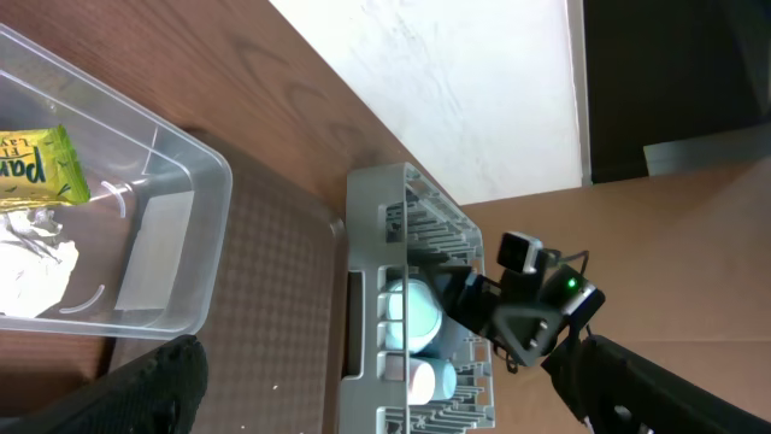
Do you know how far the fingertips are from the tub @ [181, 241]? Distance from the claw tips to the tub @ [181, 241] is estimated at 0.246 meters.
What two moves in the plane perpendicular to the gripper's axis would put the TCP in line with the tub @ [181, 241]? To line the gripper up with the tub @ [181, 241] in its own frame, it should move 0.153 meters left and 0.070 meters down.
